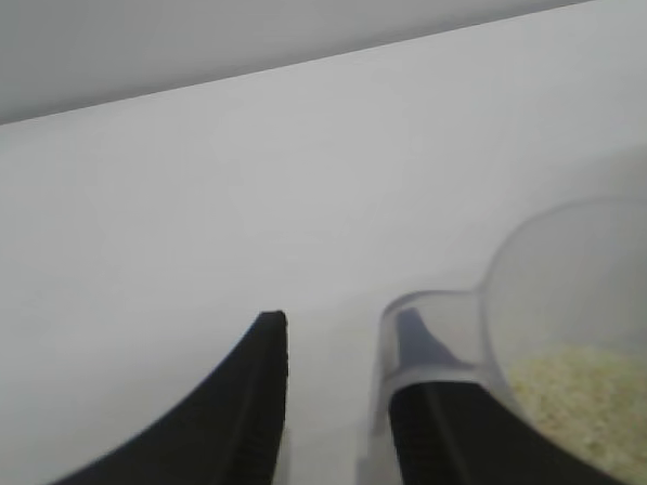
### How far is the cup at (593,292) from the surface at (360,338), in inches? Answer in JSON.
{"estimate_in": 3.3}

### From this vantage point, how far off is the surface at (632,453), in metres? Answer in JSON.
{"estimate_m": 0.154}

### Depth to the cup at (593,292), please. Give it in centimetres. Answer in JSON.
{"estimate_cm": 19.5}

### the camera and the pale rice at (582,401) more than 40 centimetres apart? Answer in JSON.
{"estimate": false}

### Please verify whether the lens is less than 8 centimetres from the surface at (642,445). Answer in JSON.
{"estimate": false}

